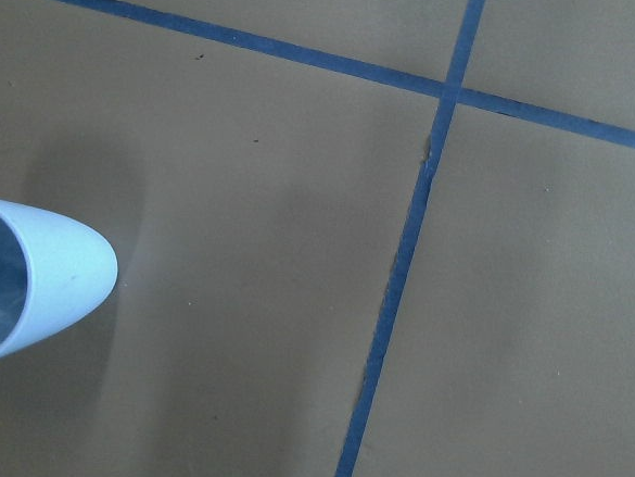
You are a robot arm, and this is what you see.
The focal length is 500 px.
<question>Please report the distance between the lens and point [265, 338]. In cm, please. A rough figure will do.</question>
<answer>32</answer>
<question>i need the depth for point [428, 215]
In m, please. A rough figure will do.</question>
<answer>0.31</answer>
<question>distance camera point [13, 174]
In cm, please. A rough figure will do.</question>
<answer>33</answer>
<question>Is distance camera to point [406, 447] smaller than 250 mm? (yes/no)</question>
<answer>no</answer>
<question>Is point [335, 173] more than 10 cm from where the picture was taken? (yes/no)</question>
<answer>yes</answer>
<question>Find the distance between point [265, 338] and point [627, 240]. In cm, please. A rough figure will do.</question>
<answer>23</answer>
